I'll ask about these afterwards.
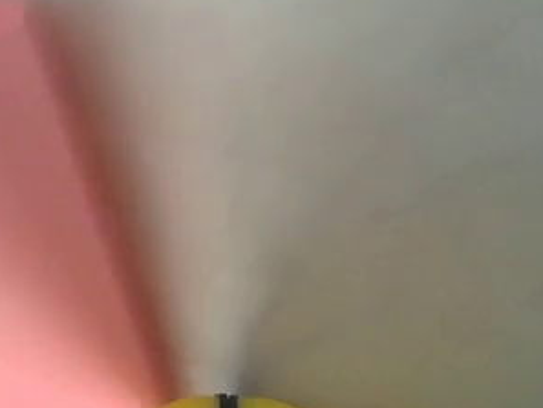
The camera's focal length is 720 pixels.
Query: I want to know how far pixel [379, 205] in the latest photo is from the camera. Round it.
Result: 8 centimeters.
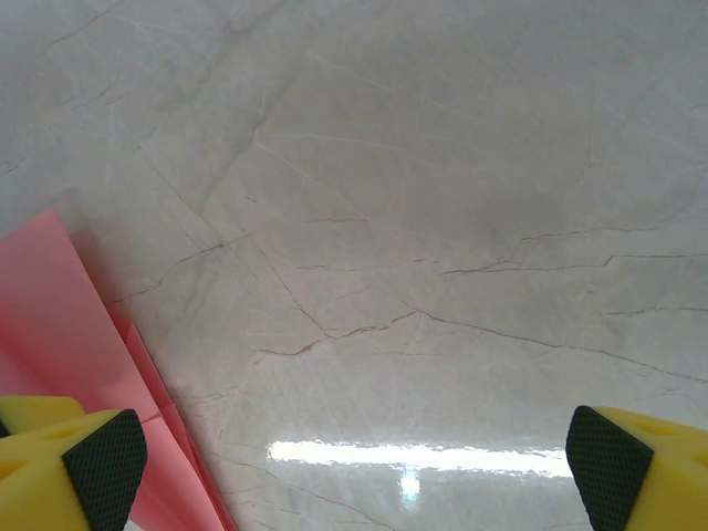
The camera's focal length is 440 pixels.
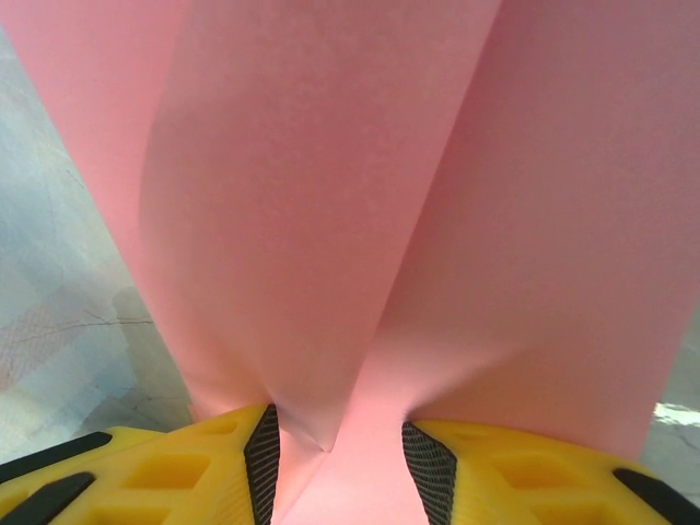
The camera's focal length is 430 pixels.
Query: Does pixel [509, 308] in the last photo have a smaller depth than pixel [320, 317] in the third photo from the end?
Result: Yes.
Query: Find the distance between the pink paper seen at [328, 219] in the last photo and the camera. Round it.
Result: 6 centimeters.
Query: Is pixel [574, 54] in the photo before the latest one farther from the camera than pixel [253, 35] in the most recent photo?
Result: Yes.
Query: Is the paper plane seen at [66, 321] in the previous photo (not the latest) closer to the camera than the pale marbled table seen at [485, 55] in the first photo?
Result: No.
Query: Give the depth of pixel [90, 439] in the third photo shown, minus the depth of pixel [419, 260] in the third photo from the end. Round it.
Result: 4 centimeters.
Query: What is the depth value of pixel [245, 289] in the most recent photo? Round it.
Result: 8 centimeters.
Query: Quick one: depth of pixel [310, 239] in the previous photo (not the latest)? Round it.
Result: 16 centimeters.
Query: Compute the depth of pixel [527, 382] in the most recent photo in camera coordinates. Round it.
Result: 7 centimeters.
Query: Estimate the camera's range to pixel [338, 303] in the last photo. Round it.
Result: 7 centimeters.
